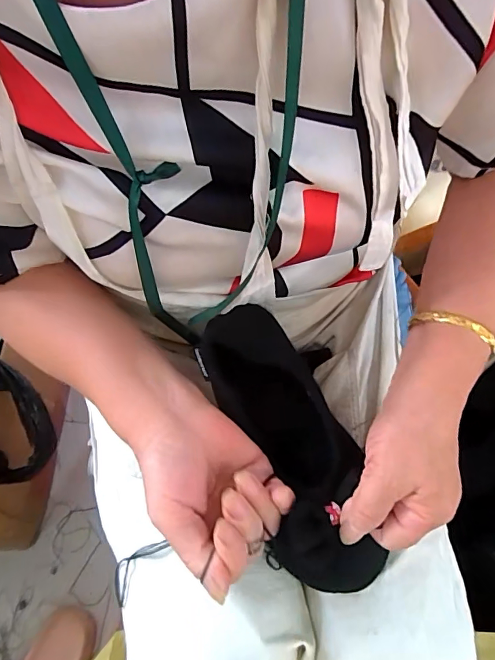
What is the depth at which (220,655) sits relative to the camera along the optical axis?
0.962ft

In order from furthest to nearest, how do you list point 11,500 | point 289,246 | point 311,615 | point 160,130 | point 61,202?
1. point 11,500
2. point 311,615
3. point 289,246
4. point 61,202
5. point 160,130

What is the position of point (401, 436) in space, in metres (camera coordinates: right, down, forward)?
(0.095, 0.066, 0.272)

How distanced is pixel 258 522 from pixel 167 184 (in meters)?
0.210

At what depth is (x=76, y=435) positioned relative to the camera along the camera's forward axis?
0.860 metres

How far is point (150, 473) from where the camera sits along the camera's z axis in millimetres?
278

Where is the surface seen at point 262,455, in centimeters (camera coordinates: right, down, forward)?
(1.1, 9.1, 31.7)

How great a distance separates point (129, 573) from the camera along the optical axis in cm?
33.4

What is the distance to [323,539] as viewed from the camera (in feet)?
0.963

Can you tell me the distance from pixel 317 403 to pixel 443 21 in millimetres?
236

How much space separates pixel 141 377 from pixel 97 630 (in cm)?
61.0

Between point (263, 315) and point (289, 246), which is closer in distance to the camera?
point (289, 246)

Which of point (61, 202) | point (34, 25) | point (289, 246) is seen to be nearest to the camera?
point (34, 25)

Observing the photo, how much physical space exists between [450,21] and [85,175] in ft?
0.598

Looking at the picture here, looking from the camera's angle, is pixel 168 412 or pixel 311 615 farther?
pixel 311 615

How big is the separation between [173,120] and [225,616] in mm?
313

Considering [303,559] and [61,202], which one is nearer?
[61,202]

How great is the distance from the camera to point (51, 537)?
771 millimetres

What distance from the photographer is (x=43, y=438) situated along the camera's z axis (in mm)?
595

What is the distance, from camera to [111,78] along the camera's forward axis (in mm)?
189

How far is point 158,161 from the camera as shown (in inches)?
8.99

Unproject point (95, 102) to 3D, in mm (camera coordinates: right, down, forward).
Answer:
(-67, -100, 194)

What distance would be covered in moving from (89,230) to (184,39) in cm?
12.3
